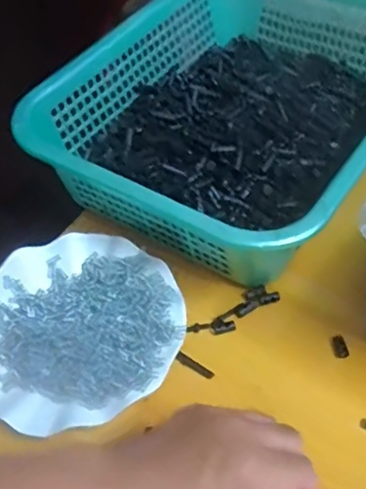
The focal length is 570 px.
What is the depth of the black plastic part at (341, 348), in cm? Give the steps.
Edge pixels: (335, 335), (343, 359)
Real size ~ 2.1 cm
Size in the image = sqrt((343 - 335)**2 + (359 - 335)**2) = 25 px
Distance = focal length * real size / size in the image = 570 * 2.1 / 25 = 47.9 cm
